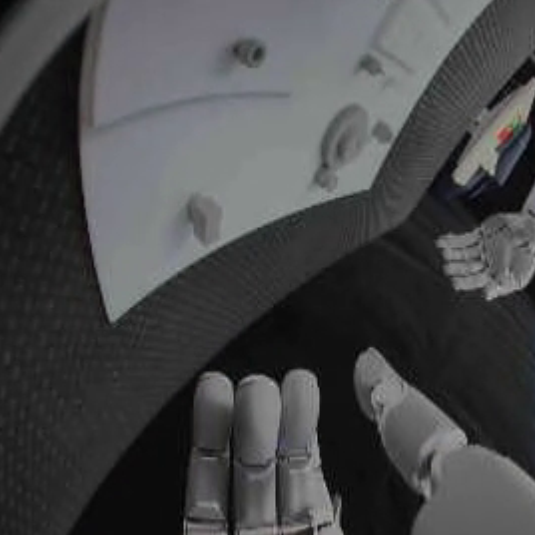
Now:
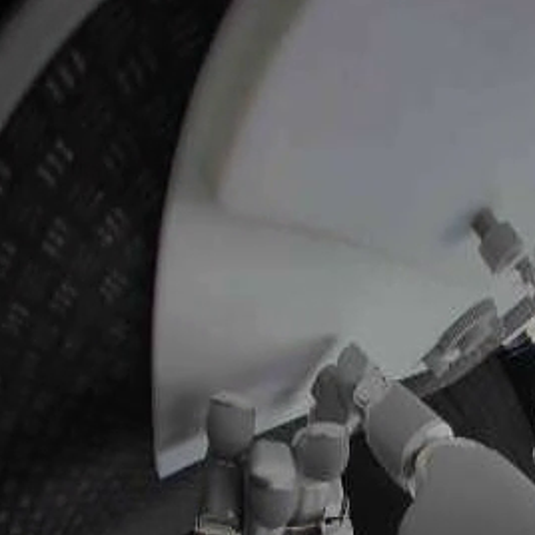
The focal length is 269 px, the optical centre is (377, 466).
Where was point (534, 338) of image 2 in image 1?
[491, 170]
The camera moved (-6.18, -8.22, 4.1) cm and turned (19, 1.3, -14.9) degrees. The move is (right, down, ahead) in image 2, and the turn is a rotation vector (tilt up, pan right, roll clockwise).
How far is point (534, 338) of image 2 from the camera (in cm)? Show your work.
Match in image 1: (491, 170)
Lens distortion: too large to triangulate
Depth ≈ 140.7 cm
